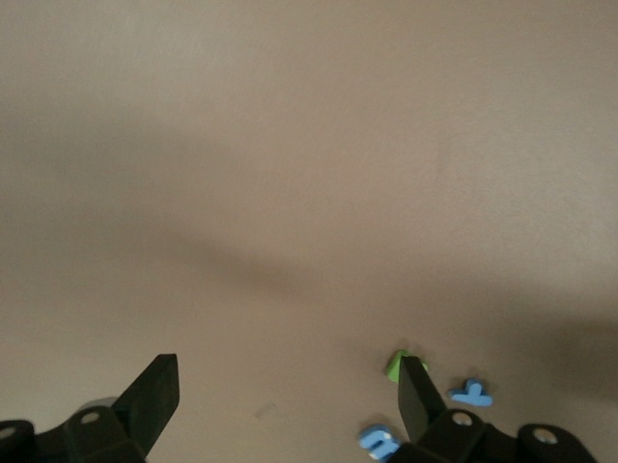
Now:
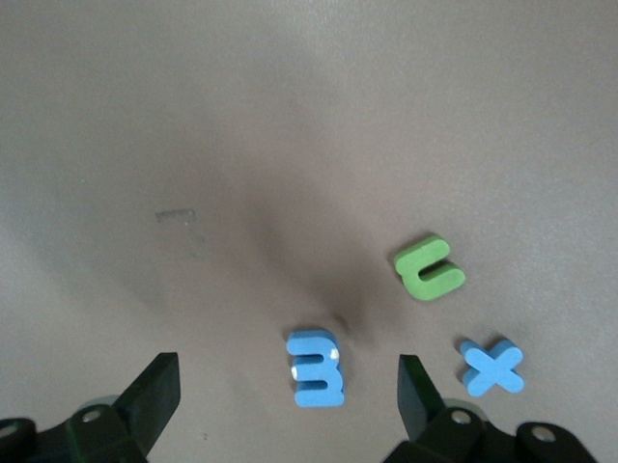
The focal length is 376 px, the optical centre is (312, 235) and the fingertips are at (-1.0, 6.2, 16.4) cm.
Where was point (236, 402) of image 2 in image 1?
out of view
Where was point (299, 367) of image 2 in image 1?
[373, 452]
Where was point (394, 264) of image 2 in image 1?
[388, 377]
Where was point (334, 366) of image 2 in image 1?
[391, 441]
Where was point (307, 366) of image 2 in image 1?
[377, 449]
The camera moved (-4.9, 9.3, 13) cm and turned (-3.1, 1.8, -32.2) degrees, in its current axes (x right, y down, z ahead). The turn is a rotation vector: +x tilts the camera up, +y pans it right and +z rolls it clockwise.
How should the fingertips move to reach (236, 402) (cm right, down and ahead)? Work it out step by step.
In image 1: out of view, so can't triangulate
Estimated depth ≈ 19.3 cm
Right of the camera = (x − centre x) × depth / focal length = (236 − 312) × 19.3 / 376 = -3.9 cm
Down from the camera = (y − centre y) × depth / focal length = (402 − 235) × 19.3 / 376 = 8.6 cm
From the fingertips = (right, down, depth) − fingertips = (-3.9, 8.6, 19.3) − (-1.0, 6.2, 16.4) = (-2.9, 2.4, 2.9) cm
Would the fingertips close on that exact spot? no
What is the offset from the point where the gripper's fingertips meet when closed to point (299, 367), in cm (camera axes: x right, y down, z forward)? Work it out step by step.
In image 1: (373, 452)
Lens distortion: too large to triangulate
Estimated depth ≈ 17.7 cm
Right of the camera = (x − centre x) × depth / focal length = (299 − 312) × 17.7 / 376 = -0.6 cm
Down from the camera = (y − centre y) × depth / focal length = (367 − 235) × 17.7 / 376 = 6.2 cm
From the fingertips = (right, down, depth) − fingertips = (-0.6, 6.2, 17.7) − (-1.0, 6.2, 16.4) = (0.4, 0.0, 1.3) cm
Would the fingertips close on that exact spot? maybe
